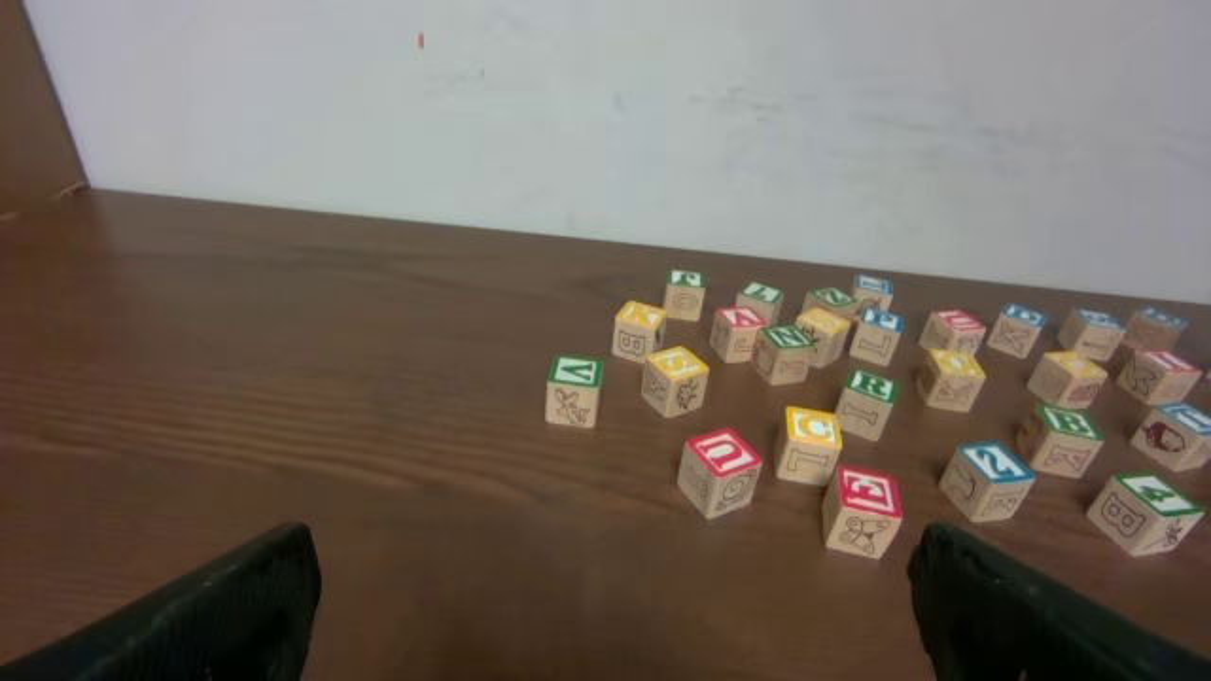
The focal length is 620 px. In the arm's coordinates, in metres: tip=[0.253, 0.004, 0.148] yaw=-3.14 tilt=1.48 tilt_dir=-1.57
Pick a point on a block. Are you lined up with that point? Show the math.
Block: pixel (1141, 511)
Where the gripper would land if it went straight down: below the image
Offset right in the image ≈ 0.290 m
Offset up in the image ≈ 0.162 m
Image right, in the arm's axes = (cos(yaw), sin(yaw)) = (cos(-3.14), sin(-3.14)) = (-1.000, -0.002)
Image up, in the arm's axes = (-sin(yaw), cos(yaw)) = (0.002, -1.000)
Move = offset right × image right + offset up × image up = 0.290 × (-1.000, -0.002) + 0.162 × (0.002, -1.000) = (-0.290, -0.163) m
New position = tip + move = (0.253, 0.004) + (-0.290, -0.163) = (-0.037, -0.159) m
Distance to move = √((-0.290)² + (-0.163)²) = 0.333 m
Lined up (within 0.02 m)? 0.333 ≥ 0.02, so no
